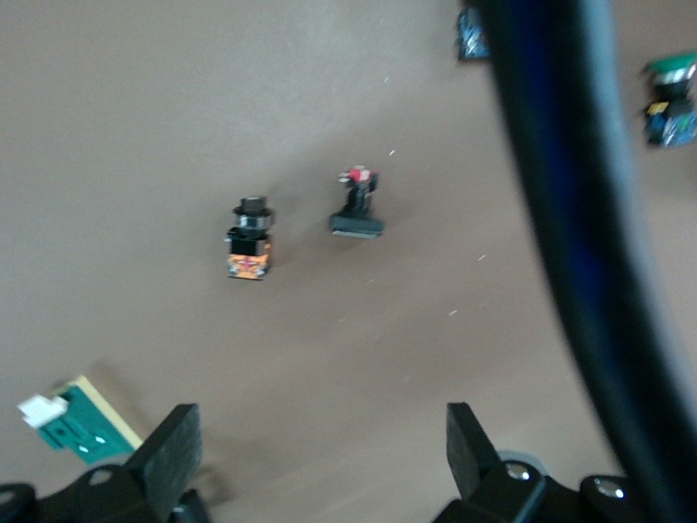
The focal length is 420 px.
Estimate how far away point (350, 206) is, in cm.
40.4
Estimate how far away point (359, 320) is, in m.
0.458
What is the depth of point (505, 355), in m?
0.482
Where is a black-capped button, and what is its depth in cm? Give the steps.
Pixel: (248, 235)
Endpoints: (247, 278), (250, 197)
Size in pixels = √((250 − 247)² + (278 − 197)²) = 81 px
True size ≈ 7.8 cm
Depth = focal length × true size ÷ size in pixels = 420 × 7.8 ÷ 81 = 40.4 cm
